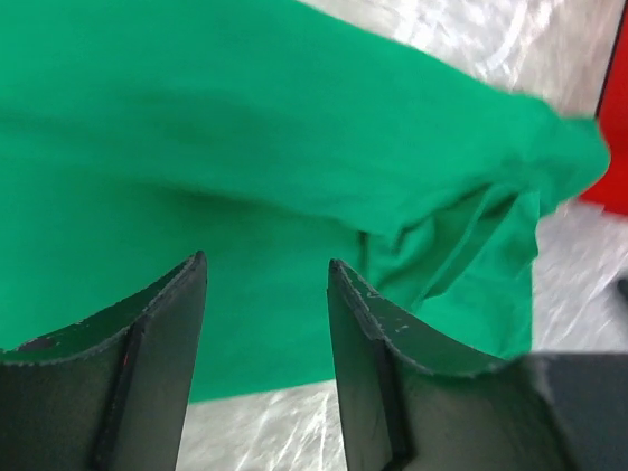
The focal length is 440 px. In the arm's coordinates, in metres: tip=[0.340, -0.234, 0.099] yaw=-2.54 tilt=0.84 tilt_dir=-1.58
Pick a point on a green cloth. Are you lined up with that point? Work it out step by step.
Green cloth: pixel (140, 109)
Spot straight below the gripper: (186, 220)
Offset right in the picture ~ -0.019 m
Offset up in the picture ~ 0.053 m
Picture right, in the arm's axes = (cos(yaw), sin(yaw)) = (cos(-2.54), sin(-2.54)) = (-0.824, -0.566)
Picture up, in the arm's axes = (-sin(yaw), cos(yaw)) = (0.566, -0.824)
Move = offset right * picture right + offset up * picture up = -0.019 * (-0.824, -0.566) + 0.053 * (0.566, -0.824) = (0.046, -0.033) m
Target = tip + move = (0.340, -0.234) + (0.046, -0.033) = (0.386, -0.267) m
Distance to move = sqrt(0.046**2 + (-0.033)**2) = 0.057 m
Lined up (within 0.02 m)? 0.057 >= 0.02, so no
